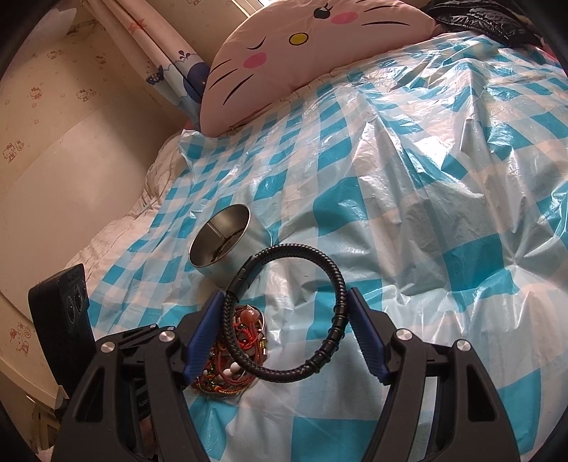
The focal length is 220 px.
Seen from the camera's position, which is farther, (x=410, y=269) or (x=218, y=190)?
(x=218, y=190)

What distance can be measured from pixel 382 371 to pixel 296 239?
0.593 ft

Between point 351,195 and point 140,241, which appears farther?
point 140,241

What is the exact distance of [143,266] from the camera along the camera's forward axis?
0.397m

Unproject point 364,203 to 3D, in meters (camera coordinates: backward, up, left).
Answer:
(-0.196, 0.033, -0.075)

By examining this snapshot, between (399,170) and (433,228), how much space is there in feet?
0.228

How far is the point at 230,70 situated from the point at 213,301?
0.933 m

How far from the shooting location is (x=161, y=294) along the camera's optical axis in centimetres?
33.9

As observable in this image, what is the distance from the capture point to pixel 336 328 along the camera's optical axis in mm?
96

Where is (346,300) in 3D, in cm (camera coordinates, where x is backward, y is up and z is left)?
(-10.8, -3.2, -3.2)

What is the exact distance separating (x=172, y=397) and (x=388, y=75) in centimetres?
66.0

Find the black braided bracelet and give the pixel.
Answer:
(302, 312)

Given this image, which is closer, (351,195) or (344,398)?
(344,398)

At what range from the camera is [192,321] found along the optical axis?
0.085 meters

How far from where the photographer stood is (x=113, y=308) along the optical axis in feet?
1.069

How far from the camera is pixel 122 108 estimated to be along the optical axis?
800 mm

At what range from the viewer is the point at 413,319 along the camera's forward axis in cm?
11.6

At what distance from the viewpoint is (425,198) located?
143mm
